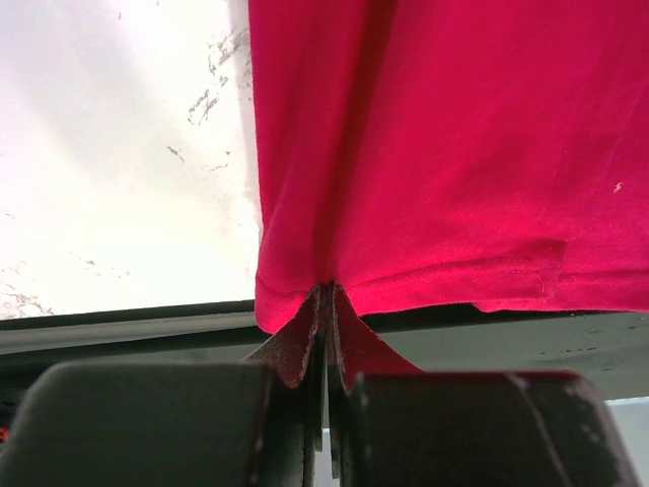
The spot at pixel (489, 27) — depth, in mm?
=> 107 mm
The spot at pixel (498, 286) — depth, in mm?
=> 180 mm
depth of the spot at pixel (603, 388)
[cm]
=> 28.0 cm
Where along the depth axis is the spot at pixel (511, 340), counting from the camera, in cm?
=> 22.7 cm
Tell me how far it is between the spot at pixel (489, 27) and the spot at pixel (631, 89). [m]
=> 0.056 m
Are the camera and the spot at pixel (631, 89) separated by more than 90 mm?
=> yes
